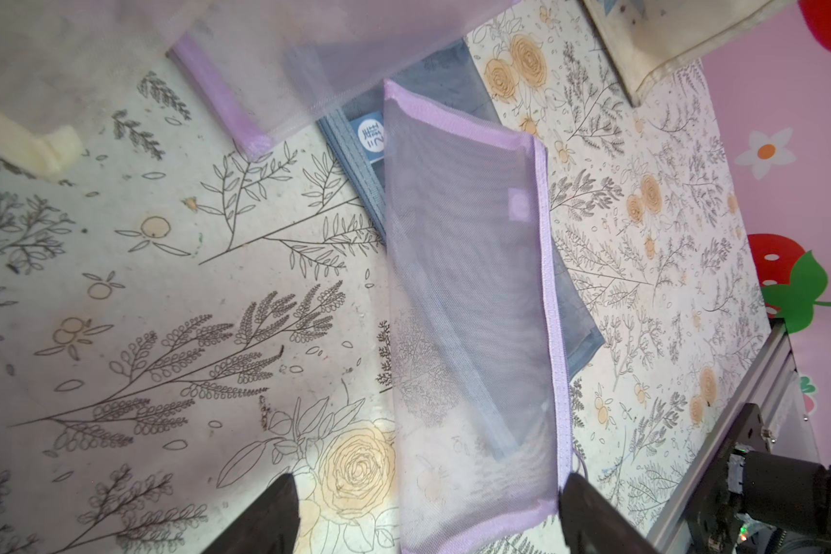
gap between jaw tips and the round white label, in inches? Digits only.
6.2
